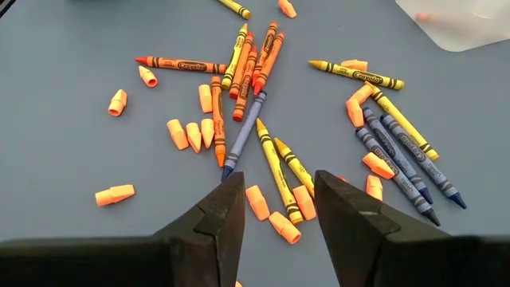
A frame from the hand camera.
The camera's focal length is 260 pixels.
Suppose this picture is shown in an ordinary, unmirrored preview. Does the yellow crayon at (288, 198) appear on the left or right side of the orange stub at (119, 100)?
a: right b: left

a

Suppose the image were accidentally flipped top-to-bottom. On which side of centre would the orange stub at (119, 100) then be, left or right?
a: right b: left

b

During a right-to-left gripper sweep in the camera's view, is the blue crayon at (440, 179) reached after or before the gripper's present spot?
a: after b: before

b

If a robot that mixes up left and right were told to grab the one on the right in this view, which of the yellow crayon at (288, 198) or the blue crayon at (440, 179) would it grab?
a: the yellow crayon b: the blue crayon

a

